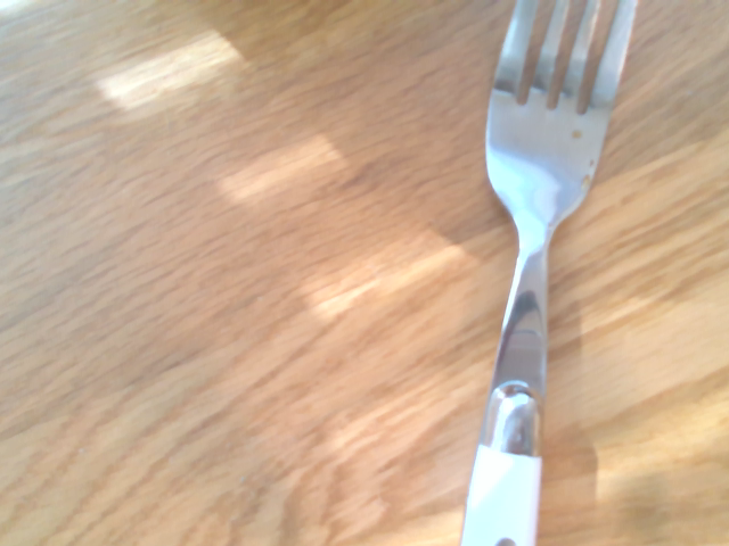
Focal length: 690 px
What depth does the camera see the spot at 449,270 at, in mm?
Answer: approx. 162 mm
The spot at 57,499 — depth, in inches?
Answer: approx. 6.1 in
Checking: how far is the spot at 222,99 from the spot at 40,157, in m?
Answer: approx. 0.044 m
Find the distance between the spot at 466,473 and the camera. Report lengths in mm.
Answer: approx. 159 mm
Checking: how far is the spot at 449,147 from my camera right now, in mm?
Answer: approx. 165 mm
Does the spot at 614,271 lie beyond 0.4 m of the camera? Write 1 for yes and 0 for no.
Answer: 0
